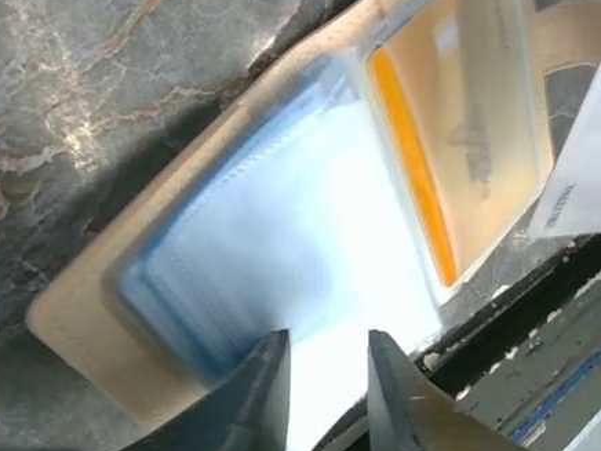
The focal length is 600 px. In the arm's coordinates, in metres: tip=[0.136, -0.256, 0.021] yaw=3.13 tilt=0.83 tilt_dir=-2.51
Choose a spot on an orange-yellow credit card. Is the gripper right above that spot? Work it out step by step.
Orange-yellow credit card: at (448, 68)
Going straight down, the gripper lands at: (311, 336)
Gap right in the picture ~ 0.047 m
Gap up in the picture ~ 0.062 m
Picture right, in the arm's axes = (cos(yaw), sin(yaw)) = (cos(3.13), sin(3.13)) = (-1.000, 0.012)
Picture up, in the arm's axes = (-sin(yaw), cos(yaw)) = (-0.012, -1.000)
Move = gap right * picture right + gap up * picture up = 0.047 * (-1.000, 0.012) + 0.062 * (-0.012, -1.000) = (-0.048, -0.061) m
New position = tip + move = (0.136, -0.256) + (-0.048, -0.061) = (0.088, -0.317) m
Distance to move = sqrt((-0.048)**2 + (-0.061)**2) = 0.078 m
Lined up (within 0.02 m)? 0.078 >= 0.02, so no
